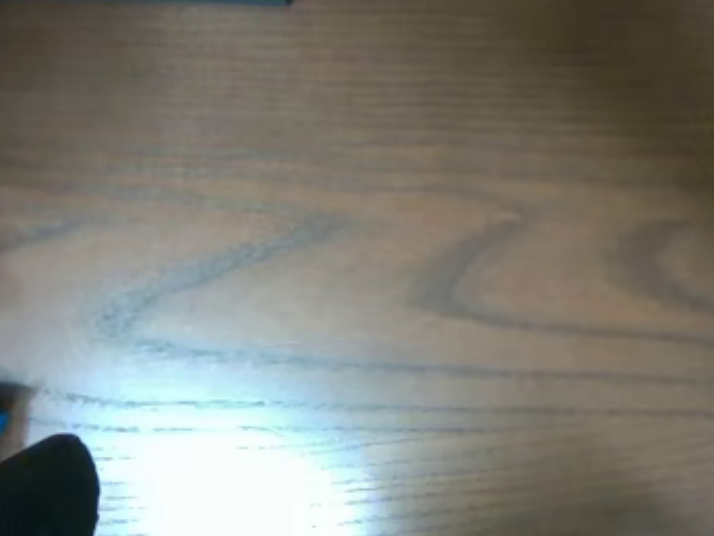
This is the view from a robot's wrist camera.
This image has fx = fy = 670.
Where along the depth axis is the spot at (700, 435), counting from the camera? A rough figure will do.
Somewhere near 310 mm.
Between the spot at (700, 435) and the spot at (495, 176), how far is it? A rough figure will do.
The distance is about 159 mm.
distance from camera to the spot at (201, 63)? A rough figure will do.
Estimated at 295 mm.
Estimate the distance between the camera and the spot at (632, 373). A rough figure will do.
Roughly 307 mm from the viewpoint.
